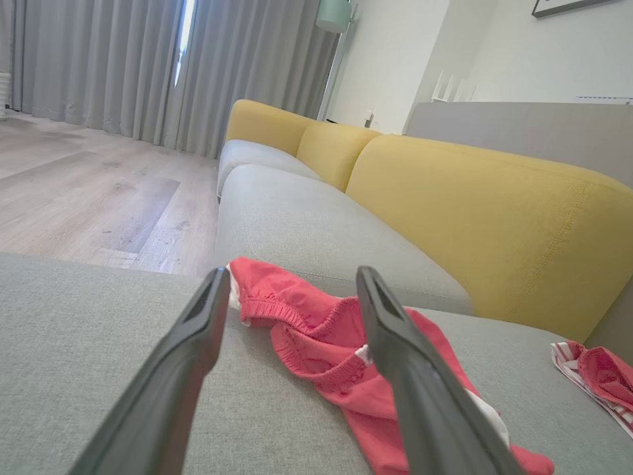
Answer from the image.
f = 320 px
Operator: camera distance: the point at (272,126) less than the point at (49,181)?
[1] Yes
[2] No
Robot: 2
Operator: Checking: how far is the point at (347,394) from my camera right now?
[1] 1.2 ft
[2] 0.8 ft
Robot: 2
Operator: Depth to the point at (291,16), please.
[1] 2.9 ft
[2] 10.6 ft
[3] 5.5 ft
[4] 1.5 ft
Robot: 2
Operator: Tell me which of the point at (314,169) and the point at (101,73) is more distant from the lens.
[1] the point at (101,73)
[2] the point at (314,169)
Robot: 1
Operator: depth of the point at (333,82)
[1] 69.4 ft
[2] 10.8 ft
[3] 37.3 ft
[4] 20.1 ft
Robot: 2
